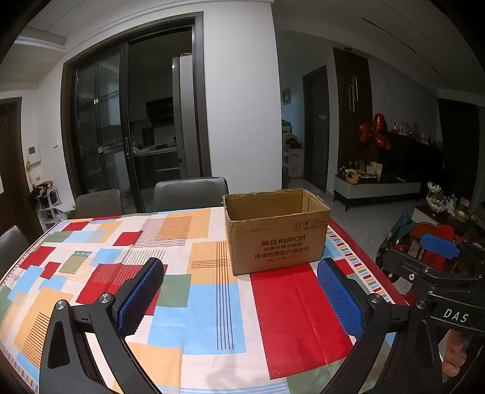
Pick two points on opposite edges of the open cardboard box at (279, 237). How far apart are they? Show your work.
Real size ≈ 21.1 cm
Opposite edges: (274, 190), (283, 268)
Size in pixels = √((283 - 274)² + (268 - 190)²) = 79 px
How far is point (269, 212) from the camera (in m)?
0.534
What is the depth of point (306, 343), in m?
0.251
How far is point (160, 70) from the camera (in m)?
2.685
